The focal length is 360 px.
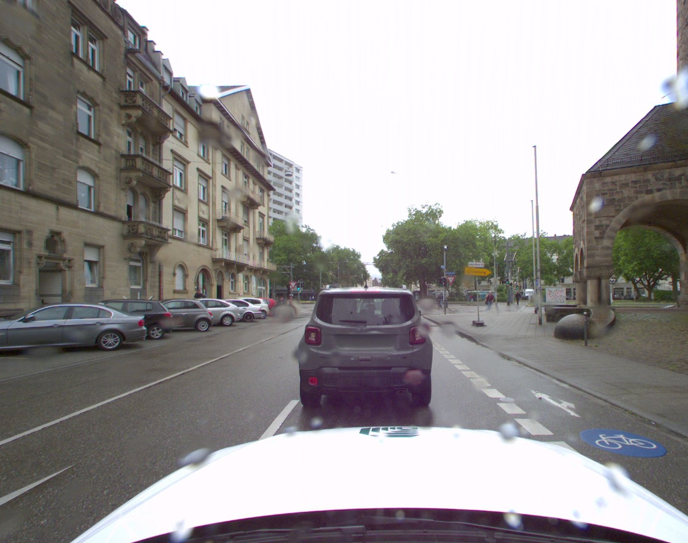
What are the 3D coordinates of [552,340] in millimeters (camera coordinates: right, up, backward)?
(6413, -2085, -10168)

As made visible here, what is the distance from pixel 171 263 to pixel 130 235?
4.88 m

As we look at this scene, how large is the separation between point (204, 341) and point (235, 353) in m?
4.39

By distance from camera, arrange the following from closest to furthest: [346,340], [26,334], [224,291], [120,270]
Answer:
[346,340], [26,334], [120,270], [224,291]

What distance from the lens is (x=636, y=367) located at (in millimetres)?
6345

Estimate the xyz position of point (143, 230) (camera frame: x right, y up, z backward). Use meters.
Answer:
(-11.15, 2.20, -21.76)

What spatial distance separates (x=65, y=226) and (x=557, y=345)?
20.8 meters

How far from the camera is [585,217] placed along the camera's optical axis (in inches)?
611

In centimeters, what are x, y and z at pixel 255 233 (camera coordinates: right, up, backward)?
(-996, 428, -4304)

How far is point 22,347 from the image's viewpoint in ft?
34.5

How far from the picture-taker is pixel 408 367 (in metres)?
4.31

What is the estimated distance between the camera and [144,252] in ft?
77.3

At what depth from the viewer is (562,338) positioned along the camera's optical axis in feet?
34.1

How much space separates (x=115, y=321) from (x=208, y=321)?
6.08 meters

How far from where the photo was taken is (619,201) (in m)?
14.6

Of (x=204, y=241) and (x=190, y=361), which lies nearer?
(x=190, y=361)

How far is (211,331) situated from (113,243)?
25.8 feet

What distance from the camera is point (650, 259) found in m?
51.4

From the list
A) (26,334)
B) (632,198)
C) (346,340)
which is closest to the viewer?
(346,340)

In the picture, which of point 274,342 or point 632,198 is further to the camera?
point 632,198

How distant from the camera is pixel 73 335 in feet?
36.5

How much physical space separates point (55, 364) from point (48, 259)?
10.0 m

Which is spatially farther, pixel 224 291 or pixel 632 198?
pixel 224 291
